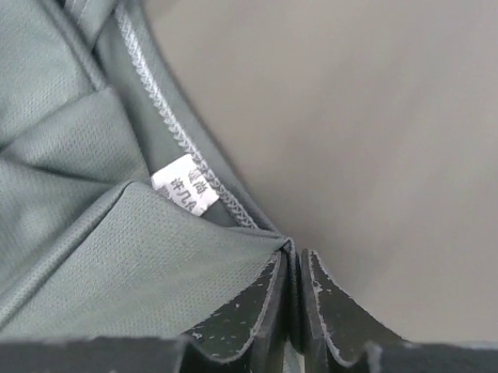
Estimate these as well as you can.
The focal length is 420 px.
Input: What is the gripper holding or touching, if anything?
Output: The edge of the fabric
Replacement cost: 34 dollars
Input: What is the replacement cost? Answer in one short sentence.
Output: The replacement cost is 34 dollars.
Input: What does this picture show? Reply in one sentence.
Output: A close-up view shows a black gripper at a piece of grey-green fabric with a small white tag, lying on a plain pale surface.
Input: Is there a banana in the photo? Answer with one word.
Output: No
